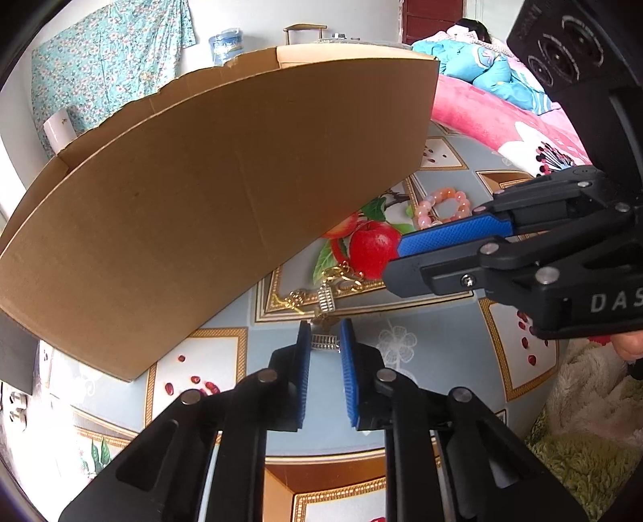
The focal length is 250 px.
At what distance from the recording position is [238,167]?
87mm

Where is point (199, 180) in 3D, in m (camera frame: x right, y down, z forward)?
(-0.044, -0.033, 0.078)

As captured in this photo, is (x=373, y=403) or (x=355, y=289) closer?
(x=373, y=403)

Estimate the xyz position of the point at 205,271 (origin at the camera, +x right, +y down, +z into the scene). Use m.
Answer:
(-0.056, 0.001, 0.109)

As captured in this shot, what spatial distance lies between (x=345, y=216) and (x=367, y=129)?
6.5 centimetres

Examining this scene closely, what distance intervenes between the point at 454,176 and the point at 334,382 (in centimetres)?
21.3

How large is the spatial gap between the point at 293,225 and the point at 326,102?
0.229ft

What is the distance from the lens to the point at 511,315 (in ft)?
0.395

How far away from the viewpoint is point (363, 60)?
8.4 centimetres

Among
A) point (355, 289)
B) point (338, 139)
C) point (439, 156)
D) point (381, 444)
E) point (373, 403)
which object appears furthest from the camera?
point (439, 156)

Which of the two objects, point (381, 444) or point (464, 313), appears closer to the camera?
point (381, 444)

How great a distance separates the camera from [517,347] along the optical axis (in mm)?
108

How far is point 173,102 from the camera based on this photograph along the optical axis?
18.6cm

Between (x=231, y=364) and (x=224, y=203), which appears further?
(x=231, y=364)

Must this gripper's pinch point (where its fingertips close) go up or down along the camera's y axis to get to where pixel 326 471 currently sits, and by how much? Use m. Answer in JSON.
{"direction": "down", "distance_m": 0.057}

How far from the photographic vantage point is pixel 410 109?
13.7cm

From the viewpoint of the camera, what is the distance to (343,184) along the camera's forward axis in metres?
0.144

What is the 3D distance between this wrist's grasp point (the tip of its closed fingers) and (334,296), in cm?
2.3

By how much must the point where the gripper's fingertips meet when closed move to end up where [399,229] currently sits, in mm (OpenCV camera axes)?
(56, -64, 37)

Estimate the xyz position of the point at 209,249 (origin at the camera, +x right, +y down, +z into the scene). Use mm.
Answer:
(-50, -9, 103)

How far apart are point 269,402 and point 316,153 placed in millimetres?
109

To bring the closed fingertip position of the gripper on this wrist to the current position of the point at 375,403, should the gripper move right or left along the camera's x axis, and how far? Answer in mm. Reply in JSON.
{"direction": "right", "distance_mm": 18}

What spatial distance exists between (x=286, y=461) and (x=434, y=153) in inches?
11.45

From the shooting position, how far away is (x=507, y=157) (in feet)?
0.815

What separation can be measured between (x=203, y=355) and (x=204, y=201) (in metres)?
0.086

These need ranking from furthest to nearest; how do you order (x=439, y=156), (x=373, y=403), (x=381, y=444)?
(x=439, y=156) > (x=381, y=444) > (x=373, y=403)

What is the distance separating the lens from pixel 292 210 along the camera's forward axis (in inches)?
5.05
